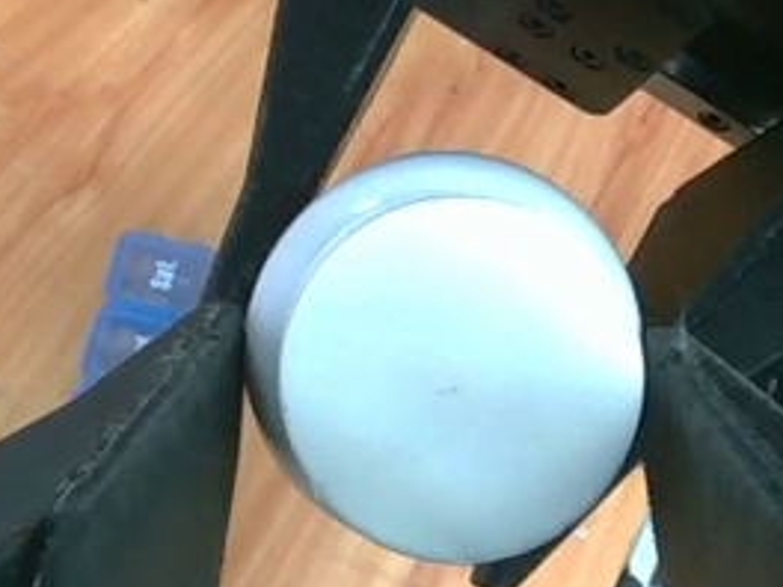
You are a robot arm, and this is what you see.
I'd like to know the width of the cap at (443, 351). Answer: Best guess: 0.044 metres.
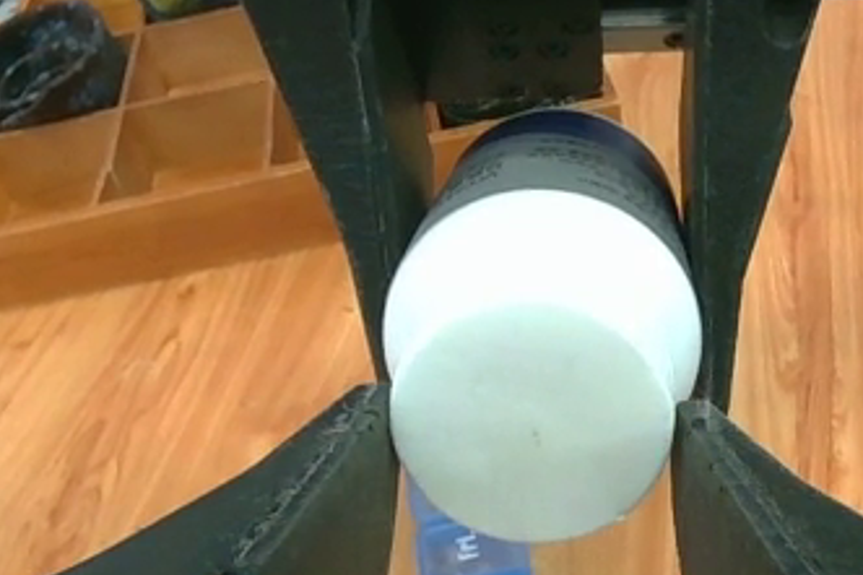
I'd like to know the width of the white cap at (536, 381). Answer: Best guess: 0.045 metres.
